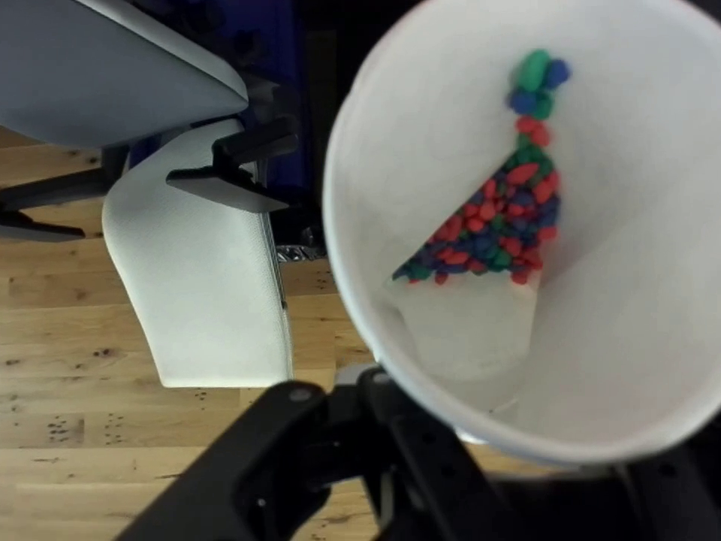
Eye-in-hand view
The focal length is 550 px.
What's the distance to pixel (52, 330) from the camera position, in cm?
172.8 cm
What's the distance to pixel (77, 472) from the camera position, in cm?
166.4 cm
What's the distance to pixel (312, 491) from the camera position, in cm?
11.2 cm
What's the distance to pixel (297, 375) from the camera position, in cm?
158.7 cm
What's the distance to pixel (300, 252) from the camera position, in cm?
144.0 cm
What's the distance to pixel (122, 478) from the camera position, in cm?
164.0 cm
